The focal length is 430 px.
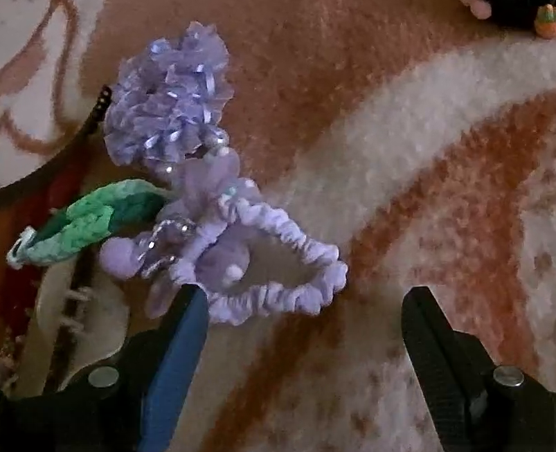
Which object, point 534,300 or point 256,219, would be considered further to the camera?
point 256,219

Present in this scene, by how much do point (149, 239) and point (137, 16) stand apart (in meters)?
0.216

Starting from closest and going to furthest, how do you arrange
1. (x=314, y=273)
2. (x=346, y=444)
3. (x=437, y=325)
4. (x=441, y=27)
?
1. (x=437, y=325)
2. (x=346, y=444)
3. (x=314, y=273)
4. (x=441, y=27)

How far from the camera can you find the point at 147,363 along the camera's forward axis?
0.086 m

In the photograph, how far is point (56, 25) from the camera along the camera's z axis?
338mm

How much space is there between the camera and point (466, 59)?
0.512ft

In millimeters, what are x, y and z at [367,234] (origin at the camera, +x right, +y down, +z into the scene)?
(31, 3, 146)

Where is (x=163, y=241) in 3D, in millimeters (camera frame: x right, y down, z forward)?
(-44, 6, 160)

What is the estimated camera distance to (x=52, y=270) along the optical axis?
0.180 m

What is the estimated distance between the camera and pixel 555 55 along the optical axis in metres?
0.141

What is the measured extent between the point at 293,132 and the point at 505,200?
0.092 metres

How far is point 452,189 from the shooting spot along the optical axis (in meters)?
0.139

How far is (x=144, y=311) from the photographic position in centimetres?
17.6

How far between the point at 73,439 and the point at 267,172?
133 millimetres

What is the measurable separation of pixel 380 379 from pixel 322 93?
0.396 feet

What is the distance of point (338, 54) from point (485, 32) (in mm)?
69

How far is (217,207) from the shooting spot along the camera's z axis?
152 millimetres

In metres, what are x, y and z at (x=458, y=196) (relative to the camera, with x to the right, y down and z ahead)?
(0.061, -0.009, 0.138)

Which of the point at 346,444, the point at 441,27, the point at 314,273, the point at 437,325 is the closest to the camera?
the point at 437,325

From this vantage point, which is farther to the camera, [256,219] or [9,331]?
[9,331]

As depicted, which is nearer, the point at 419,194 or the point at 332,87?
the point at 419,194

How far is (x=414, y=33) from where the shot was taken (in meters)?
0.172

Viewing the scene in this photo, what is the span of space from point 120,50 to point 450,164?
0.830 feet
